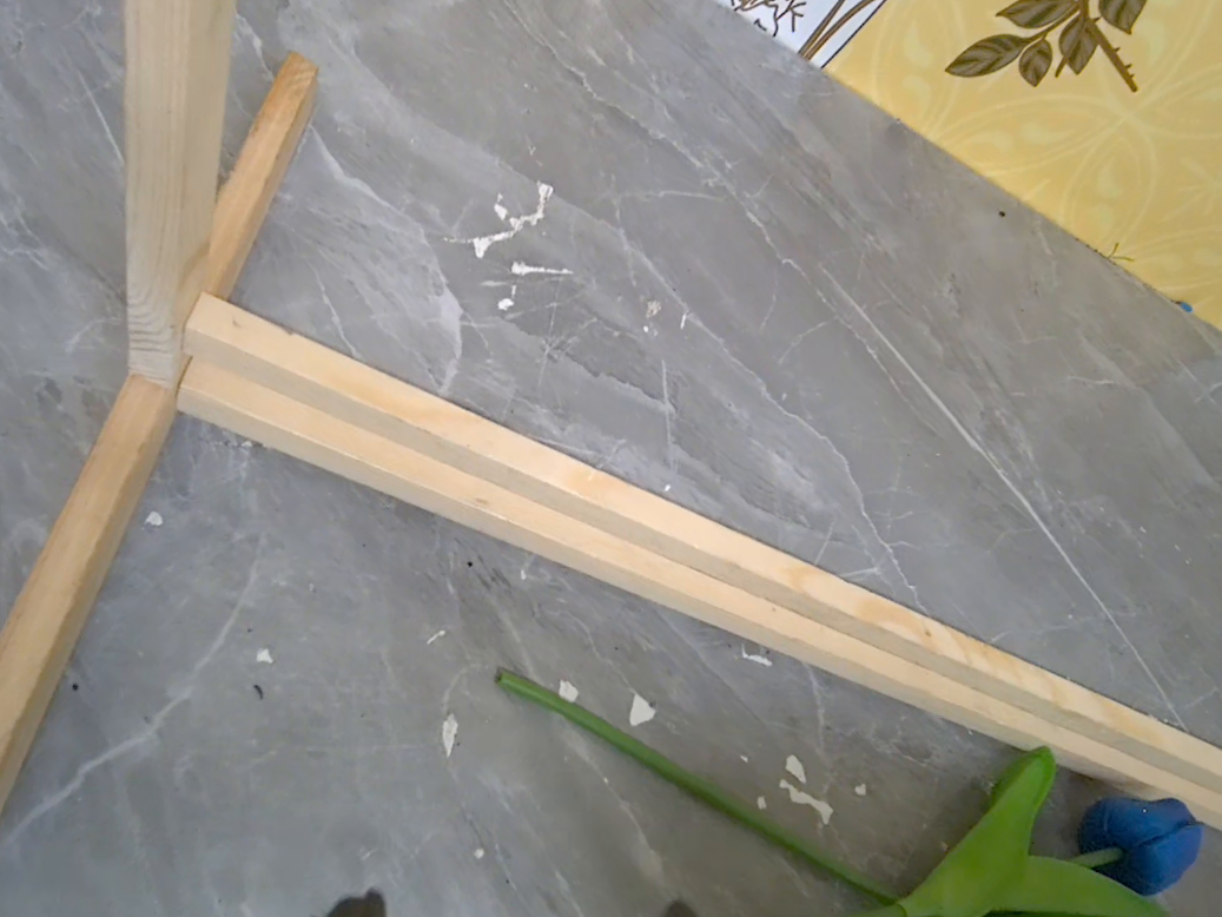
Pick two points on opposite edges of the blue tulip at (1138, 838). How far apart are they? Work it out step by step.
Real size ≈ 3.5 cm
Edge pixels: (1116, 879), (1161, 799)
Apparent size = √((1161 - 1116)² + (879 - 799)²) = 92 px
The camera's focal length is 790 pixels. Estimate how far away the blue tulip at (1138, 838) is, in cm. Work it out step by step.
Distance = focal length × real size / apparent size = 790 × 3.5 / 92 = 30.1 cm
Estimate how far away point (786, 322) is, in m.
0.39
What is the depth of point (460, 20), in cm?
37.6
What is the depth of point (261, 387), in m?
0.23
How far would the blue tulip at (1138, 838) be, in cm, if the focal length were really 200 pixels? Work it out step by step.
Distance = focal length × real size / apparent size = 200 × 3.5 / 92 = 7.6 cm
